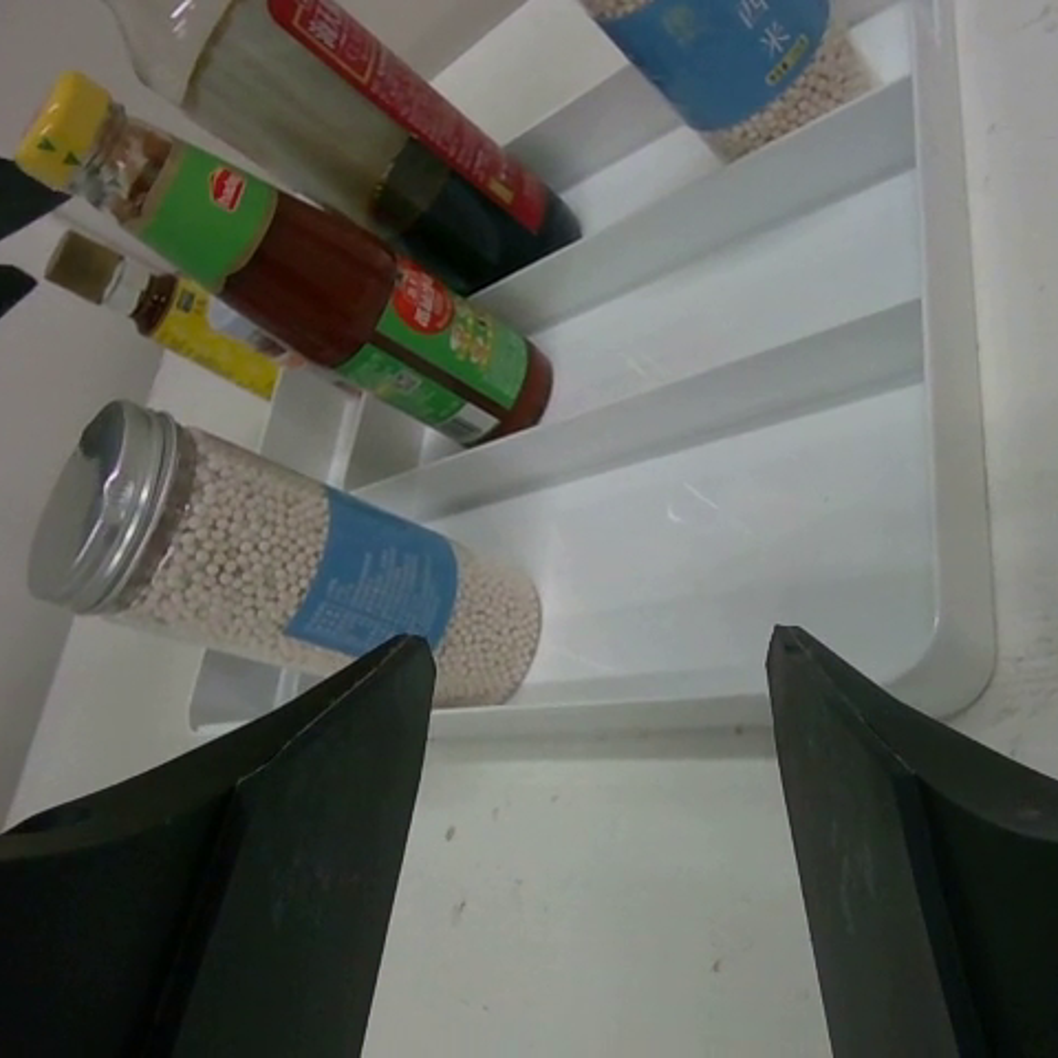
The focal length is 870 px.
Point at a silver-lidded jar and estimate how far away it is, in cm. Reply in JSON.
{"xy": [179, 534], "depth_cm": 22.5}
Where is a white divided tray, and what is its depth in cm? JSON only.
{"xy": [752, 457], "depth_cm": 28.2}
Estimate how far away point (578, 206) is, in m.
0.40
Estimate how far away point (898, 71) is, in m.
0.30
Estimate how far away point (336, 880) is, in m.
0.10
